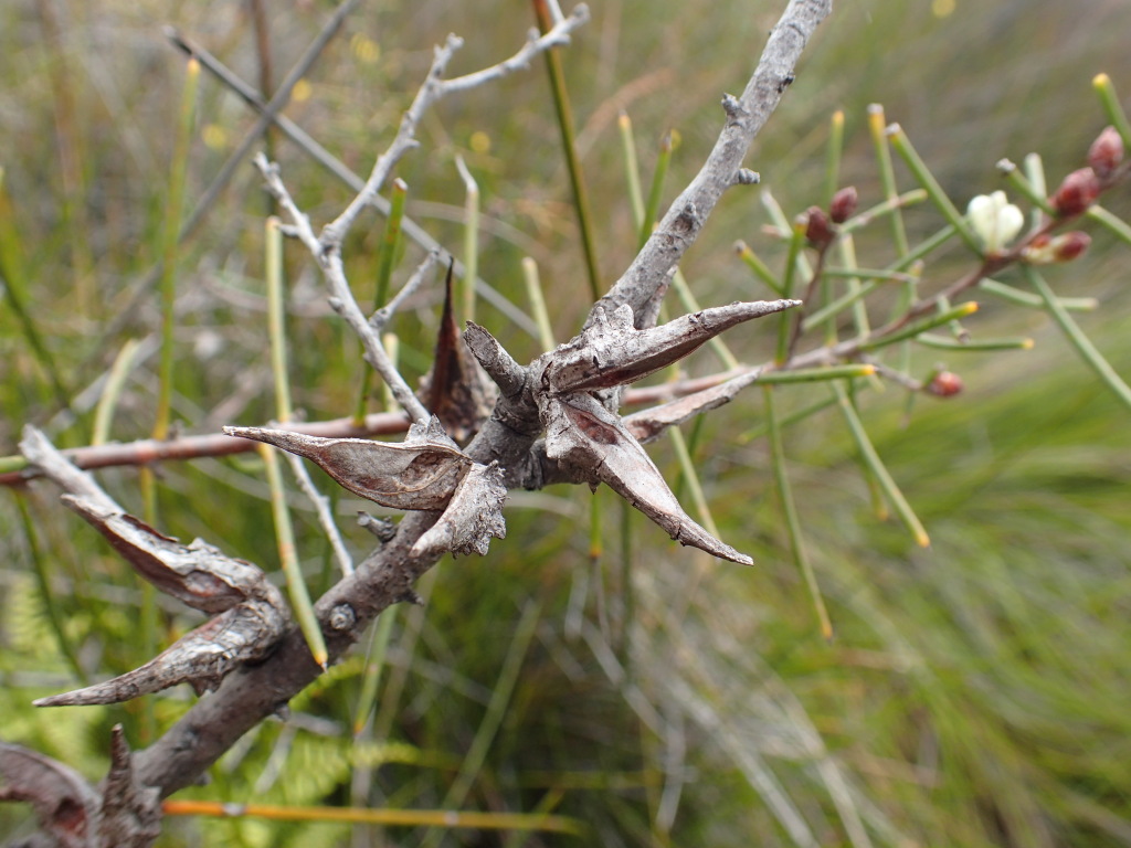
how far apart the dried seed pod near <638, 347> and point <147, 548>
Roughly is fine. I'd say 5 centimeters.
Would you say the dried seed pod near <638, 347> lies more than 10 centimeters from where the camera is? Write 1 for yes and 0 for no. 0
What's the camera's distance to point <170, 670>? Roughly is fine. Approximately 8 centimeters.
